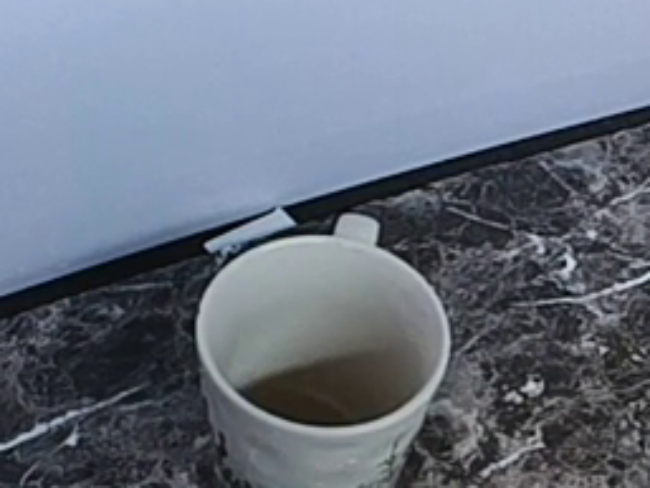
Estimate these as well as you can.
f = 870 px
Could you estimate how far the surface at column 545, row 456 is from the camera? Answer in cm.
=> 44.0
What's the camera's distance to the surface at column 178, row 13? Answer in cm.
=> 45.2
Tell me the distance from the viewpoint to the surface at column 512, row 259. Answer in cm.
=> 54.6
closer one? the surface at column 408, row 82 / the surface at column 325, row 408
=> surface at column 325, row 408
From the camera, how far is the surface at column 545, row 175? Answer in cm.
=> 61.2
From where this photo was taken, how far away is the surface at column 233, row 82? Answer in cm.
=> 50.0
How far do you reckon the surface at column 325, row 408 is from the surface at column 545, row 456? Answer in cm.
=> 13.1
